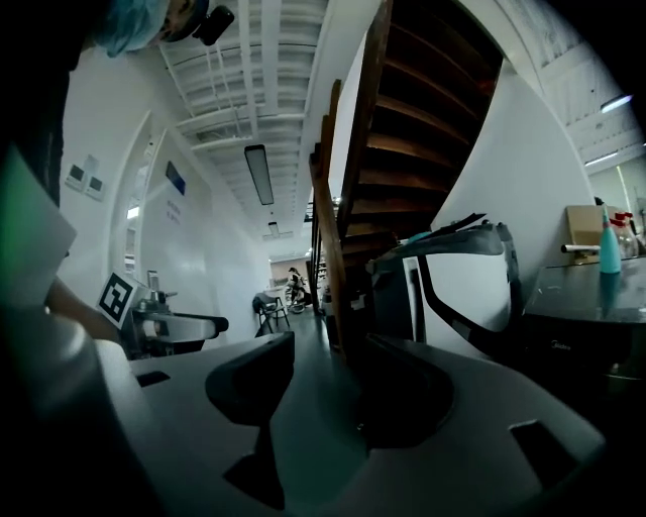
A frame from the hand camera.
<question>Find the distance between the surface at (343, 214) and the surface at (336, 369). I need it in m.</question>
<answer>1.57</answer>
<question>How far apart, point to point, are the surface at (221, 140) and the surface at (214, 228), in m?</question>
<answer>0.92</answer>
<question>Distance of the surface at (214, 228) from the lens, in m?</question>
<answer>1.47</answer>
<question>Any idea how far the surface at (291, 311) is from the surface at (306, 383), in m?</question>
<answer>3.07</answer>
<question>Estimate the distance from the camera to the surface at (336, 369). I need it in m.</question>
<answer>1.41</answer>
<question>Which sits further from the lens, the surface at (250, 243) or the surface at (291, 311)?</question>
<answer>surface at (291, 311)</answer>
